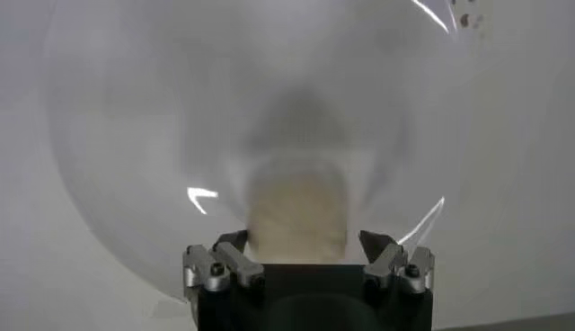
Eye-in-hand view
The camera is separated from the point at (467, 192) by 27.0cm.
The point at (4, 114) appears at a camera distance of 21.6cm.
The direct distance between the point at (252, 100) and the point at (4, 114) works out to 18.2cm.
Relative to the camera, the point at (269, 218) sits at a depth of 26.0cm.
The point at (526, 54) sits 26.2cm from the camera.
